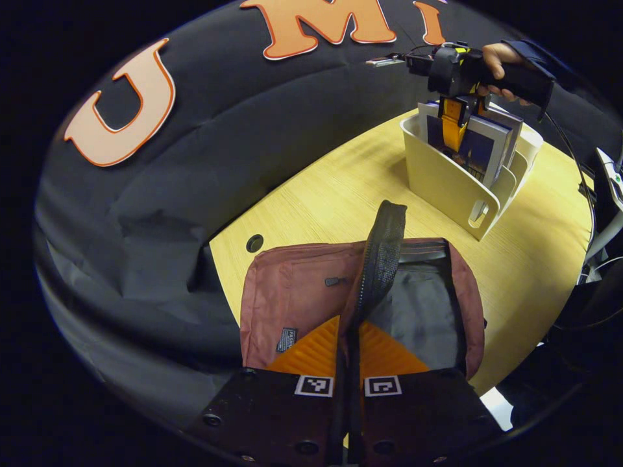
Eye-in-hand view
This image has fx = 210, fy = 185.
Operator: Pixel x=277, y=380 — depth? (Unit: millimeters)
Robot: 65 millimeters, roughly.
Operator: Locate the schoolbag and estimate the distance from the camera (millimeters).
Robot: x=291, y=292, 329 millimeters
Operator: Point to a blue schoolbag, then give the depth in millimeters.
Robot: The camera can't see the blue schoolbag from here.
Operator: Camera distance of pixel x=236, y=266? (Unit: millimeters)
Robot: Estimated at 521 millimeters.
